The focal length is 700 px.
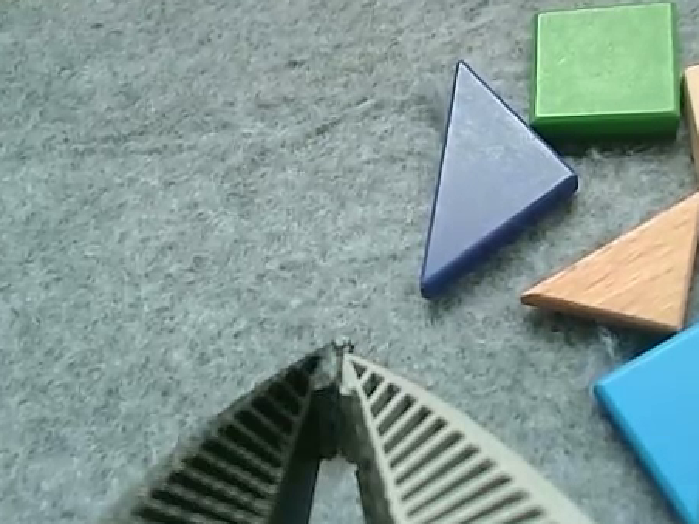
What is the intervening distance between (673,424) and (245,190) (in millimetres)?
124

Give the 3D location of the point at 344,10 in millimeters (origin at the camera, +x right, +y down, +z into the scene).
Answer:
(-2, -76, 213)

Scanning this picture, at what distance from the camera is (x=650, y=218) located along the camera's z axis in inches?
6.37

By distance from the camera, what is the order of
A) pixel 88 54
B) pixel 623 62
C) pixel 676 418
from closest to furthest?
pixel 676 418, pixel 623 62, pixel 88 54

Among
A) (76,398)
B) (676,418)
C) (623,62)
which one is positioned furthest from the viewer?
(76,398)

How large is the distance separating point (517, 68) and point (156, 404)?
0.427 feet

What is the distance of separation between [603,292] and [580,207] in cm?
2.7

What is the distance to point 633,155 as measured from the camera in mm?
168

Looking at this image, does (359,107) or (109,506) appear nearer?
(109,506)

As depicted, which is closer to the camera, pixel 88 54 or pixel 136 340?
pixel 136 340

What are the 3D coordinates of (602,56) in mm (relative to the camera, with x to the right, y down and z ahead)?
(62, -51, 170)

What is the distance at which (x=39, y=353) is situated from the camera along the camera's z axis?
0.20m

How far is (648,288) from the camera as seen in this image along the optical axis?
14.7 cm

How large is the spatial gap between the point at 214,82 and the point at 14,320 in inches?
3.60

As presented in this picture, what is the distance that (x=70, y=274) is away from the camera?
20.7 centimetres

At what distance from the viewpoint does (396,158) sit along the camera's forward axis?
0.19 m

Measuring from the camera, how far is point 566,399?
15.3 cm

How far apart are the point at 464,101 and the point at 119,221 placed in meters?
0.11

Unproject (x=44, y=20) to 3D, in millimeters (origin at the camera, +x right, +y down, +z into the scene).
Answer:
(-107, -85, 251)

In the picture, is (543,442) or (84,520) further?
(84,520)

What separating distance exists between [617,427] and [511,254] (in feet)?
0.15

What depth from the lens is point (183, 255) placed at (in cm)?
19.7

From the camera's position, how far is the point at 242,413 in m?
0.11
